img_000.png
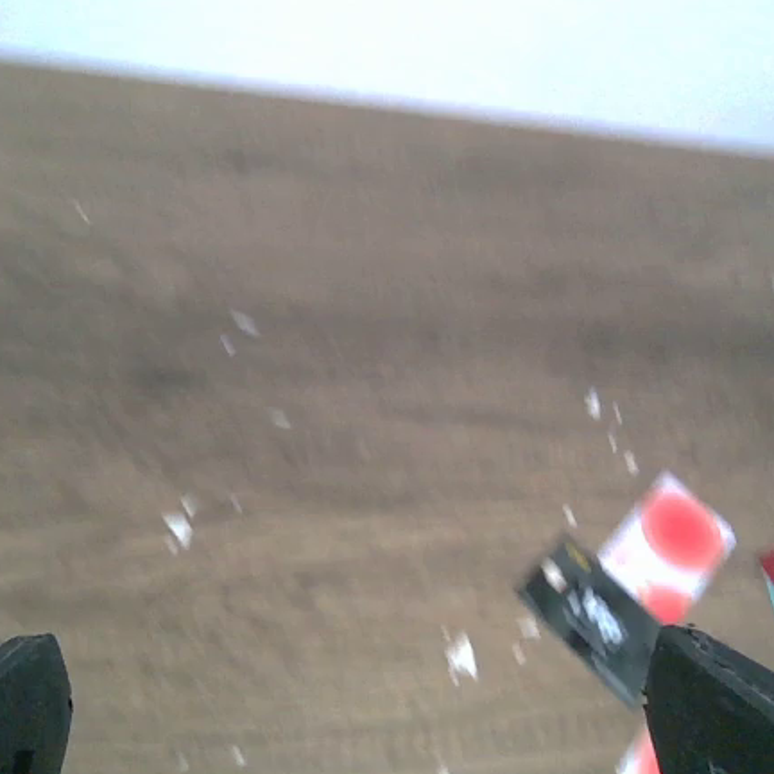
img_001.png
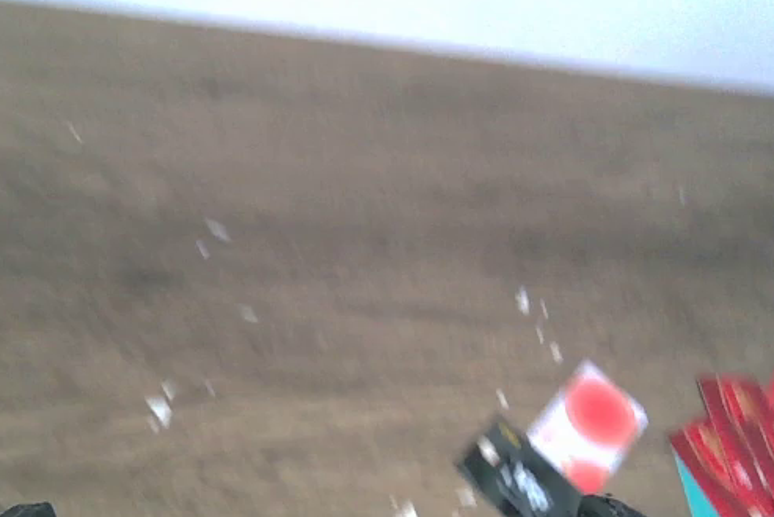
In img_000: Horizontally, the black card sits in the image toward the right.
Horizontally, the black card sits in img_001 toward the right.
